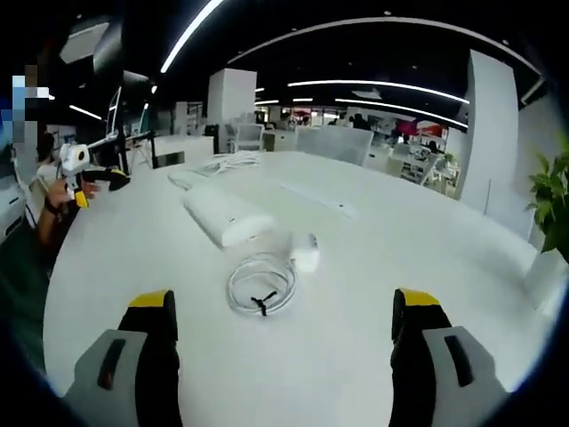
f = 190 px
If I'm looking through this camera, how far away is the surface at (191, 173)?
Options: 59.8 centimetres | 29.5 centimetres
59.8 centimetres
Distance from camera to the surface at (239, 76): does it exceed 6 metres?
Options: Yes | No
No
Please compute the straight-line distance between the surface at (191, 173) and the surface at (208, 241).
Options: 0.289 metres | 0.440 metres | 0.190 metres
0.440 metres
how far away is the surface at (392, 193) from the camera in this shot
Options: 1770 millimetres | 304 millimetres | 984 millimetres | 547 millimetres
547 millimetres
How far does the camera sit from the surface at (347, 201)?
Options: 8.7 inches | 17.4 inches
17.4 inches
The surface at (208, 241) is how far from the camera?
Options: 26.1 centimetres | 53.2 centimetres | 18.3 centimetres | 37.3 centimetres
26.1 centimetres
